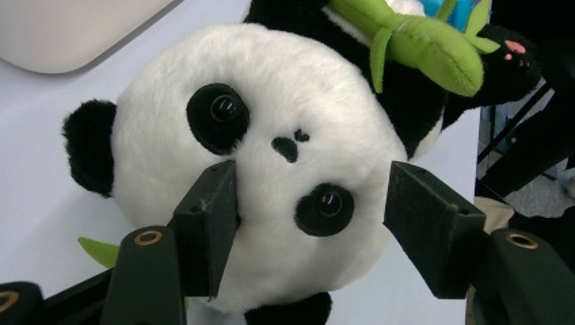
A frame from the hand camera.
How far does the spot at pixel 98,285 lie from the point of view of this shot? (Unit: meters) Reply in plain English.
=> About 0.060 meters from the camera.
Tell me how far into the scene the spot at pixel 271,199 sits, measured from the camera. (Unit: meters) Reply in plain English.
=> It's roughly 0.099 meters from the lens.
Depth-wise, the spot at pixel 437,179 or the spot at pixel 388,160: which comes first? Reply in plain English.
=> Should be the spot at pixel 437,179.
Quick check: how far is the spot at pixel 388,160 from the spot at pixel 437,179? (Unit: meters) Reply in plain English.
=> My estimate is 0.022 meters.
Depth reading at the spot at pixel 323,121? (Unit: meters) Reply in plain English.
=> It's roughly 0.111 meters from the lens.
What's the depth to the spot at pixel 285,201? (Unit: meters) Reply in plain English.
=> I'd say 0.100 meters.
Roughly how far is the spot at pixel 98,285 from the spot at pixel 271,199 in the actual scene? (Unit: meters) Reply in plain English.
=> Just about 0.053 meters.
